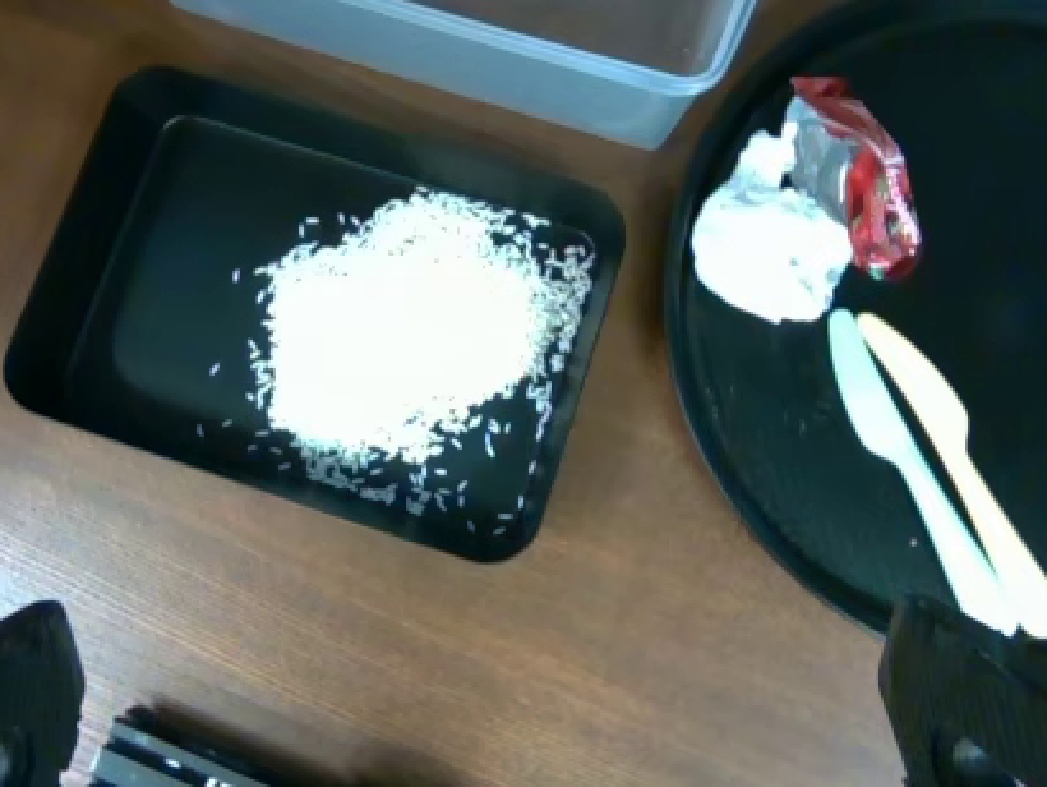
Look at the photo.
Prompt: Is the shallow black tray at (220, 164) too wide for the robot's fingers, which open to 300mm? Return a boolean.
Response: False

Prompt: The red wrapper doesn't move. Which way, right or left, does the shallow black tray at (220, 164) need to travel in the image to reach it?
Response: right

